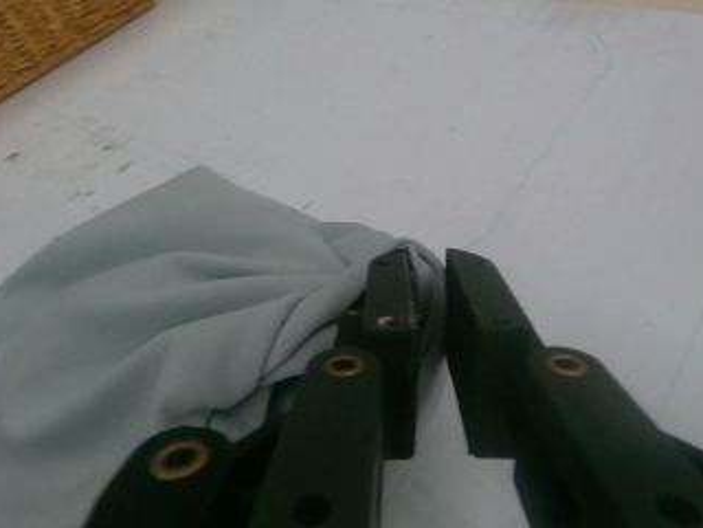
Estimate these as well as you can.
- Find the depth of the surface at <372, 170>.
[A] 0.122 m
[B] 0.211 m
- [B]
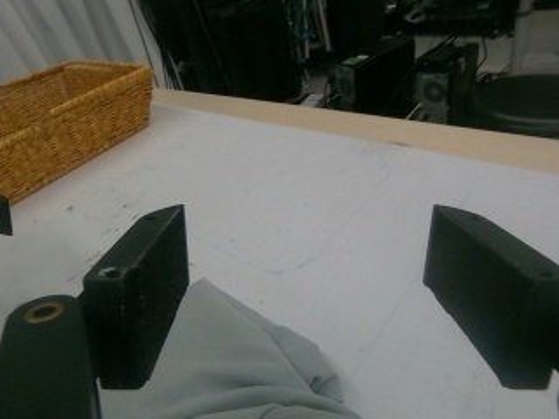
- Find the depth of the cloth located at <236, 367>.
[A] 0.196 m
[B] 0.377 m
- [A]
